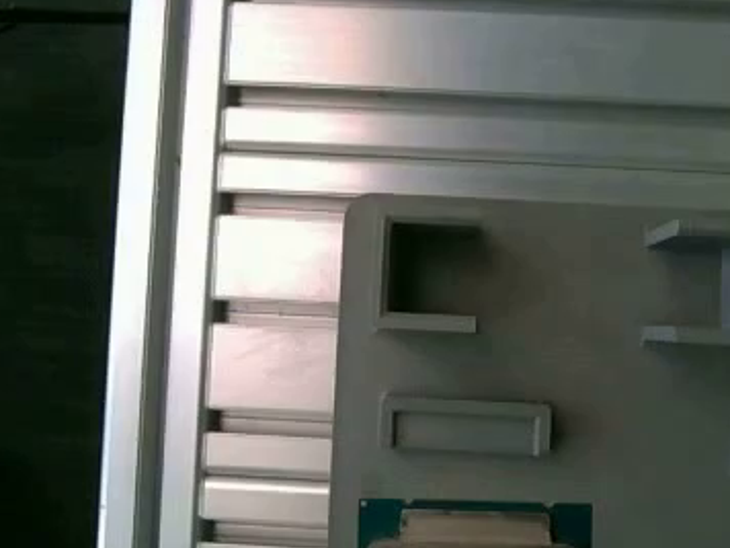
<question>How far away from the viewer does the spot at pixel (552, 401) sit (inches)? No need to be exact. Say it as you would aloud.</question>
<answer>Eleven inches.</answer>
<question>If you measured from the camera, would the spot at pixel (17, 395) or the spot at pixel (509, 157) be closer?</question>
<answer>The spot at pixel (509, 157).</answer>
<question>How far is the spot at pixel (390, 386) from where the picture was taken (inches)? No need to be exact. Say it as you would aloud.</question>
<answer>Eleven inches.</answer>
